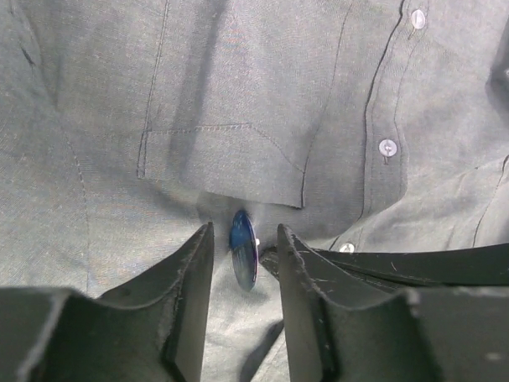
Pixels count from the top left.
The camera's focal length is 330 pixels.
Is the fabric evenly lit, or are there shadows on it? There are shadows on it.
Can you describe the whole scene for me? A grey garment with stitched seams, a pocket and pale buttons is spread out and fills most of the view. Two dark gripper fingers reach in from the bottom, with a small, shiny, dark blue oval object between them. A long black object comes in from the right side.
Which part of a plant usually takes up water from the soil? The roots
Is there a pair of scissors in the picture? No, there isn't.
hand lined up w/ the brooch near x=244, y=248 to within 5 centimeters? Yep
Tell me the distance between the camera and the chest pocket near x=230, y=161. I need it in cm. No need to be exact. 16
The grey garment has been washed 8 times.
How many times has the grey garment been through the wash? 8 times
